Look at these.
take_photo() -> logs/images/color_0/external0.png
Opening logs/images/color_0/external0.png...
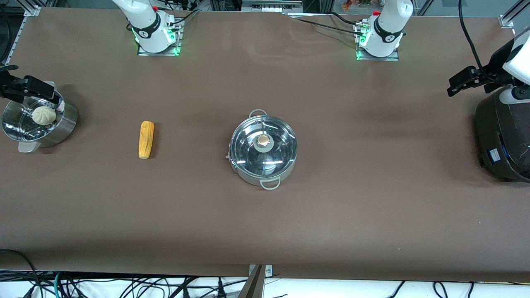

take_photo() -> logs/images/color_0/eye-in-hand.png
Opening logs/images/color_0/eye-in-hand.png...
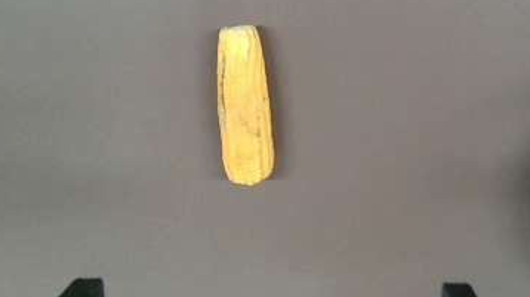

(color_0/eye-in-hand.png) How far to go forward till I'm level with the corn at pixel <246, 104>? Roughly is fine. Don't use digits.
Thirty-eight centimetres.
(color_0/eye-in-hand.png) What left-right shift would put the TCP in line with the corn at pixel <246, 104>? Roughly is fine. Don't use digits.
Five centimetres left.
